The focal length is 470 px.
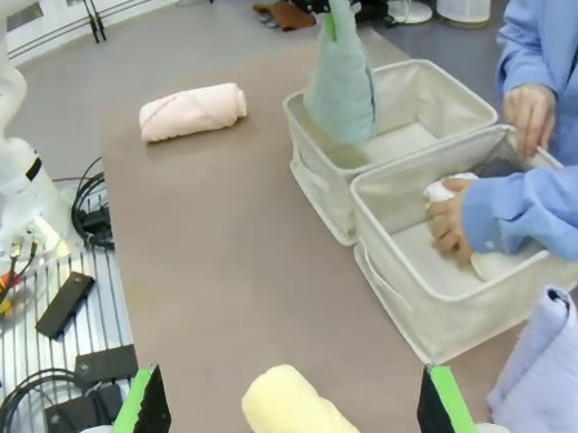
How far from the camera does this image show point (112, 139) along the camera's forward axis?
98.3 centimetres

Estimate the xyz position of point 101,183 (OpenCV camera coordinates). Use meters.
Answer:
(-0.449, -0.083, 1.062)

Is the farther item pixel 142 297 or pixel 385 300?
pixel 142 297

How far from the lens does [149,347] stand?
0.614 metres

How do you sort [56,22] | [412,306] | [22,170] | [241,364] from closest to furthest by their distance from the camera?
[412,306], [241,364], [22,170], [56,22]

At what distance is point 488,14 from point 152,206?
10.230ft

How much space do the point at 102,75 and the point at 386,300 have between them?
3100mm

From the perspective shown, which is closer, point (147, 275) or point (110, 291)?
point (147, 275)

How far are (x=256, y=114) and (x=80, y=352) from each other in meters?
0.592

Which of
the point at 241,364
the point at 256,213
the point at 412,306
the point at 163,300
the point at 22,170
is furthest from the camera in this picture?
the point at 22,170

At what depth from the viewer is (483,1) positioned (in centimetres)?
289.0

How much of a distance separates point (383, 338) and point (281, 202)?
294 mm

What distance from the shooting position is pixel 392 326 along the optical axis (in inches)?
23.23

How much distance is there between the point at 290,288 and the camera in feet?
2.143

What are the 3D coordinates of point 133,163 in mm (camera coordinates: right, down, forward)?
(-313, -111, 910)

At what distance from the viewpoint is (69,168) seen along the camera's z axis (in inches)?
93.43

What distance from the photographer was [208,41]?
125.02 inches

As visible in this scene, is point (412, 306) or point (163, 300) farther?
point (163, 300)

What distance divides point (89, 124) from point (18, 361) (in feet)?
7.074

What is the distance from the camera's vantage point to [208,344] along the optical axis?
0.607 meters

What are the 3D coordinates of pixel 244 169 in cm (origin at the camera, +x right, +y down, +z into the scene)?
(-8.0, -8.6, 84.3)

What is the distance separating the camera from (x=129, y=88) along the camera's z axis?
2.872m

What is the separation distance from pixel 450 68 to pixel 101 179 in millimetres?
2307
